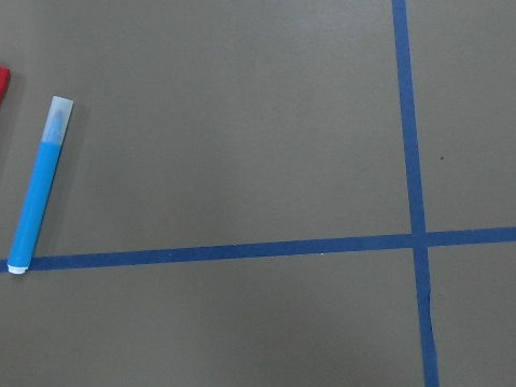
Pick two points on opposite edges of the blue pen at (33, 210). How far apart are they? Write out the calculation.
True span ≈ 13.2 cm
Opposite edges: (16, 273), (64, 98)
Apparent span = sqrt((64 - 16)^2 + (273 - 98)^2) = 181 px
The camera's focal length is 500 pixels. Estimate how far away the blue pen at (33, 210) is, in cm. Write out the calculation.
Distance from the camera = focal length * true span / apparent span = 500 * 13.2 / 181 = 36.5 cm
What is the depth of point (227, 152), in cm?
37.1
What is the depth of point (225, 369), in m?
0.358
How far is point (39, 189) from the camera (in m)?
0.366
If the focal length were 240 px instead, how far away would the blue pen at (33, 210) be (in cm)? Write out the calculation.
Distance from the camera = focal length * true span / apparent span = 240 * 13.2 / 181 = 17.5 cm
